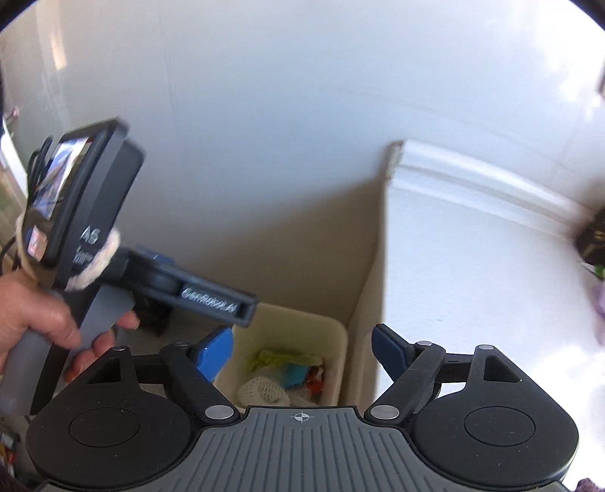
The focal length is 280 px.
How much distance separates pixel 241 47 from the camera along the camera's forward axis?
27.3 cm

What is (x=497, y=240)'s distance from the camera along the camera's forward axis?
11.23 inches

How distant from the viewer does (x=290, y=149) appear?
38.6cm

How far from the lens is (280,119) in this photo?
347 millimetres

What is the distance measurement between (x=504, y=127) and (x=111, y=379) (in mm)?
439

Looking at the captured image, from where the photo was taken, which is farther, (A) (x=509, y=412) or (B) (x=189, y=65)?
(B) (x=189, y=65)

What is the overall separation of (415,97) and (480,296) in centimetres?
24.3

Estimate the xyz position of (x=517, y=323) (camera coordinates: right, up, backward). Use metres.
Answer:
(0.211, -0.059, -0.216)

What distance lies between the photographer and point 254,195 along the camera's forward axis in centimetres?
47.3

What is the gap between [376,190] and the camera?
41.5 centimetres

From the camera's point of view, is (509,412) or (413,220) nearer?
(509,412)

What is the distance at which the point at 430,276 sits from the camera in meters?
0.249

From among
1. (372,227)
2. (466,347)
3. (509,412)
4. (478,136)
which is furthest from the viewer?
(372,227)

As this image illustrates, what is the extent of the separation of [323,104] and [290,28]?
0.364ft

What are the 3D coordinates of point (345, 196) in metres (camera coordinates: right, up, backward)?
(0.064, 0.107, -0.438)

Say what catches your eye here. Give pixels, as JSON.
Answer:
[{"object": "bin", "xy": [303, 322]}]

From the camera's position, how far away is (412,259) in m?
0.263

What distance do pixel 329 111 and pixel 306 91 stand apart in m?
0.041
